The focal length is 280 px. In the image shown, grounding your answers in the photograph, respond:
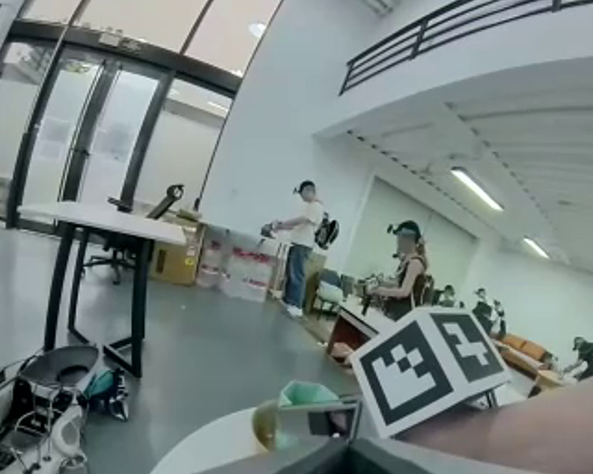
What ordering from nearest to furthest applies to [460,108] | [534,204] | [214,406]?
1. [214,406]
2. [460,108]
3. [534,204]

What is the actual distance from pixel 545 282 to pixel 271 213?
17.720 ft

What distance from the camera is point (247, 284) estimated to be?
10.826ft

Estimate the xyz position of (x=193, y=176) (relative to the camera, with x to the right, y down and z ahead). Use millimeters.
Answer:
(-1408, -848, 3926)

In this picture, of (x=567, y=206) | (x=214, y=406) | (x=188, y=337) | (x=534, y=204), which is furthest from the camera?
(x=534, y=204)

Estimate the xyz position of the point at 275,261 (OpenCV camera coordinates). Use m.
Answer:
(-0.291, 0.331, 3.813)

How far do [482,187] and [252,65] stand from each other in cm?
346.2

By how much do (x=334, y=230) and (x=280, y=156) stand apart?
1.350 meters

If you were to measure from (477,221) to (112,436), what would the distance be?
21.701 ft

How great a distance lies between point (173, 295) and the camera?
8.921ft

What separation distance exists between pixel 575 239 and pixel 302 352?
16.552 feet

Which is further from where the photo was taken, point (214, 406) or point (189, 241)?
point (189, 241)

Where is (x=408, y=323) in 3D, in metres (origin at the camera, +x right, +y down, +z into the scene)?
(0.071, 0.054, 0.162)

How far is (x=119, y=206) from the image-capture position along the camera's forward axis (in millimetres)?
2913

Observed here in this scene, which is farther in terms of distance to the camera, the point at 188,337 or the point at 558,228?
the point at 558,228

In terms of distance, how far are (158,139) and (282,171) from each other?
1.728 metres

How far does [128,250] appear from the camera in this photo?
3258mm

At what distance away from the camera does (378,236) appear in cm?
487.1

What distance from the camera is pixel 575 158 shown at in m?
2.009

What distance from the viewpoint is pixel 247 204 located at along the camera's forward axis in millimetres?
4026

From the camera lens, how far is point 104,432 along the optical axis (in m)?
0.853

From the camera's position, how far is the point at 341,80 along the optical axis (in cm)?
421.0
